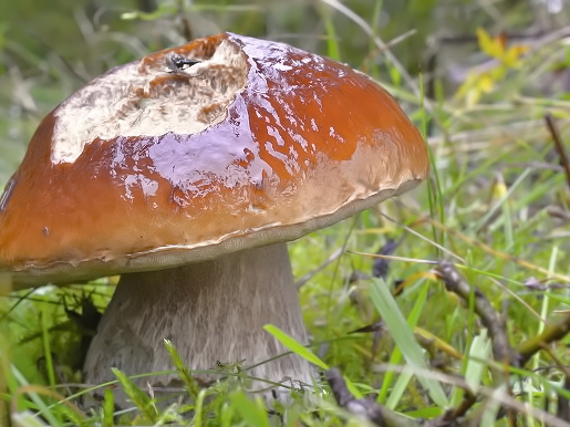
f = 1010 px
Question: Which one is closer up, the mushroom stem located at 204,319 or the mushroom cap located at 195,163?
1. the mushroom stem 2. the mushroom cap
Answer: 2. the mushroom cap

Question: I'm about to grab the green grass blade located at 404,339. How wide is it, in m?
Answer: 0.005 meters

